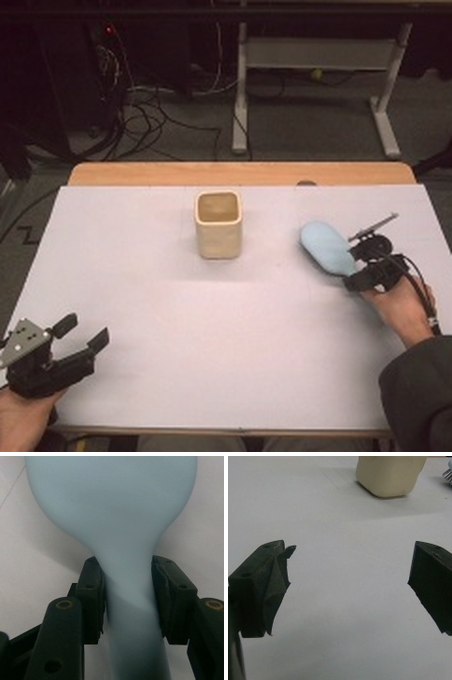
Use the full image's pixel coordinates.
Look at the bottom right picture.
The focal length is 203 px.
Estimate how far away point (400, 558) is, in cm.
22.1
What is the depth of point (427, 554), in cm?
9.4
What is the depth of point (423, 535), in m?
0.262
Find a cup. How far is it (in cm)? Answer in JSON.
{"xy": [389, 474], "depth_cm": 28.5}
